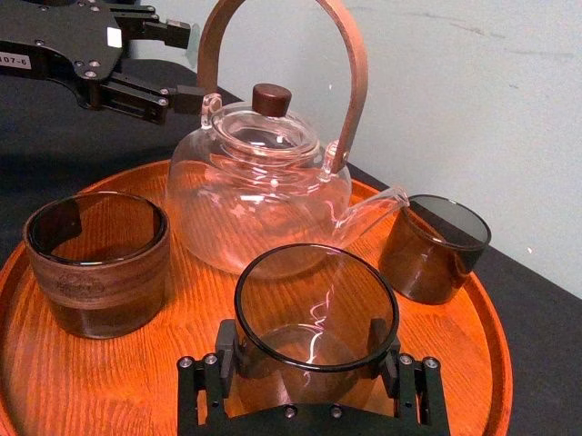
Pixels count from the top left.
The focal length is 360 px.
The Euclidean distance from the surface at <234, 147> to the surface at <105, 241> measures 10.2 cm.
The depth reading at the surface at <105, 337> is 19.8 cm.
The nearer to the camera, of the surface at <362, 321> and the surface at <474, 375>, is the surface at <362, 321>.
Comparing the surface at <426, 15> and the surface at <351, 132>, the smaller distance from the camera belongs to the surface at <351, 132>.
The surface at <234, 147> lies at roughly 20.8 cm from the camera.
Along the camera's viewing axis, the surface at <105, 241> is 22.6 cm out.
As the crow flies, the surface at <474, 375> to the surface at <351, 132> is 17.1 cm.
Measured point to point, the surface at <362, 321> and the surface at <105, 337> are 14.1 cm apart.
